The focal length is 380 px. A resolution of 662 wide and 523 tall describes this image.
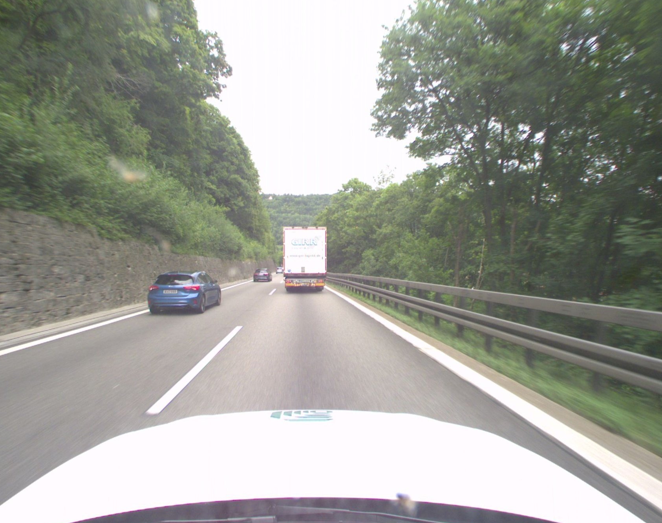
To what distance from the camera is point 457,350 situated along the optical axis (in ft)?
24.1

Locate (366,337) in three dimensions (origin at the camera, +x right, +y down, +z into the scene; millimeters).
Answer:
(733, 1654, 8455)

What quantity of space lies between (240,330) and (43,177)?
7369 millimetres

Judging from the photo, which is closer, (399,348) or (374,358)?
(374,358)

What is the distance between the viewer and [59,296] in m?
10.1

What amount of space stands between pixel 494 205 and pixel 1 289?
1718 cm

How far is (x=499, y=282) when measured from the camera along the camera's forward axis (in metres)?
17.2

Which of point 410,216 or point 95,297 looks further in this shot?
point 410,216

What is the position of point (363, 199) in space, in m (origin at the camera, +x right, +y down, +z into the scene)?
(4.23, -8.46, 53.48)

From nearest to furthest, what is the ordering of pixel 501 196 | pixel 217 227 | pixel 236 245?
1. pixel 501 196
2. pixel 217 227
3. pixel 236 245

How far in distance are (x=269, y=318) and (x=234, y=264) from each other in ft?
107

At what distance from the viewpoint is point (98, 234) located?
43.6ft

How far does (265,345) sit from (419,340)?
10.6ft

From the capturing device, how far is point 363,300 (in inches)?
705

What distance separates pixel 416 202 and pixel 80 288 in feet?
126

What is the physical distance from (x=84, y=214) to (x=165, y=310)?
4.95 metres

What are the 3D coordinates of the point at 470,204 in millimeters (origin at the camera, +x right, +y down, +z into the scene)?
(5867, -2361, 16858)

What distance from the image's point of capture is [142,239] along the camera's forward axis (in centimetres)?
1764

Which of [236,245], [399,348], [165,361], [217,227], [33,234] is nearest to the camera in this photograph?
[165,361]

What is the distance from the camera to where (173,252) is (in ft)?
70.6

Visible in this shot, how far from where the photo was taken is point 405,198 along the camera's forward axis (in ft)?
138

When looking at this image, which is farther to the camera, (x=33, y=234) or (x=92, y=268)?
(x=92, y=268)

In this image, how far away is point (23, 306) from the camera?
862 cm
